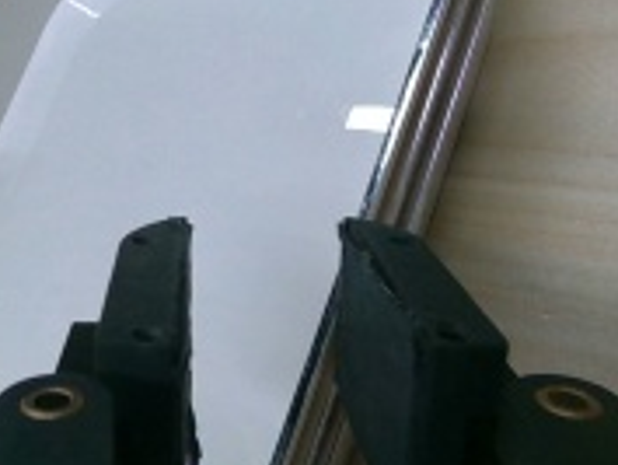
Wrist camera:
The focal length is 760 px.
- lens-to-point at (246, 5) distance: 19.4 cm.
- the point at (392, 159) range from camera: 11.0 cm.
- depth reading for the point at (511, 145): 14.5 cm.
